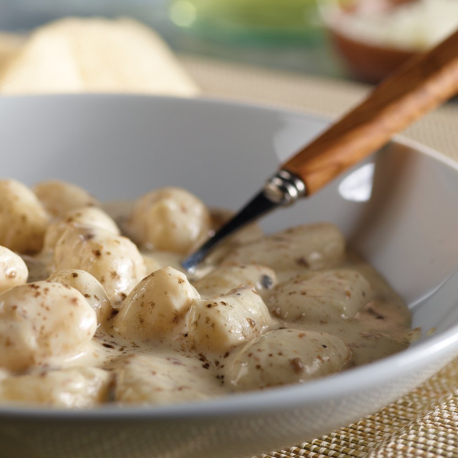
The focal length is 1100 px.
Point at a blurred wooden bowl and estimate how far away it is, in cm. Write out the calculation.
Position in the image: (368, 57)
Edge pixels: (334, 45), (397, 66)
Size in the image = √((397 − 334)² + (66 − 45)²) = 66 px
Real size ≈ 3.8 cm
Depth = focal length × real size ÷ size in the image = 1100 × 3.8 ÷ 66 = 63.3 cm
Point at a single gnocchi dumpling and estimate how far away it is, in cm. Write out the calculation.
Position in the image: (285, 359)
Edge pixels: (226, 371), (347, 347)
Size in the image = √((347 − 226)² + (371 − 347)²) = 123 px
Real size ≈ 3.5 cm
Depth = focal length × real size ÷ size in the image = 1100 × 3.5 ÷ 123 = 31.3 cm
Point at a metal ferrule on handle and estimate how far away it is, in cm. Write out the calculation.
Position in the image: (284, 188)
Edge pixels: (264, 189), (305, 187)
Size in the image = √((305 − 264)² + (189 − 187)²) = 41 px
Real size ≈ 1.5 cm
Depth = focal length × real size ÷ size in the image = 1100 × 1.5 ÷ 41 = 40.2 cm
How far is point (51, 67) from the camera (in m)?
0.52
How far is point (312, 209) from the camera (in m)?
0.42
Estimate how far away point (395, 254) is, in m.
0.39
